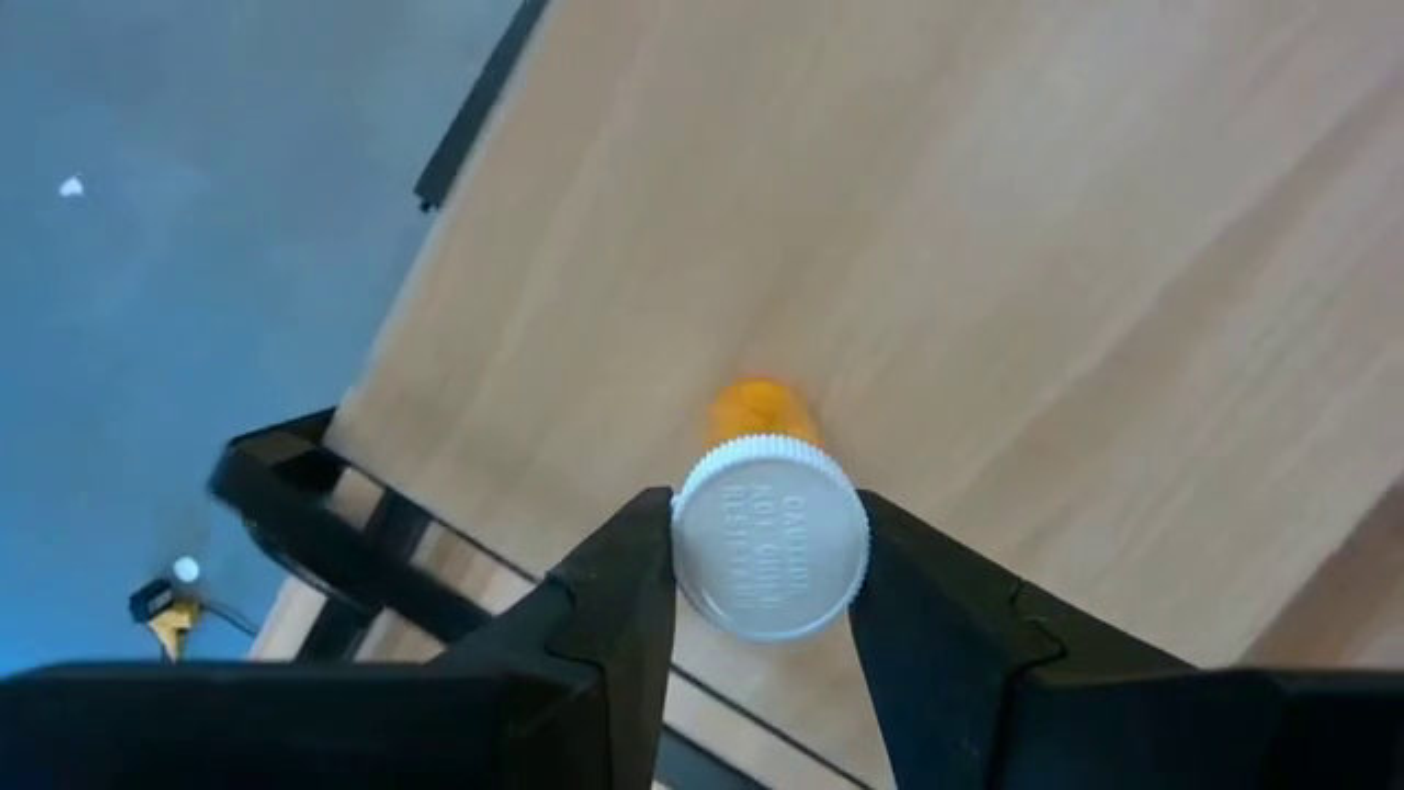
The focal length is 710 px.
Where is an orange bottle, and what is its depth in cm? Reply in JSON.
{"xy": [766, 527], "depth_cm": 8.7}
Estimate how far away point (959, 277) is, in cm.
13.8
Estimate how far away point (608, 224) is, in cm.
14.3
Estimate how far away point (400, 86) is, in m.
1.148
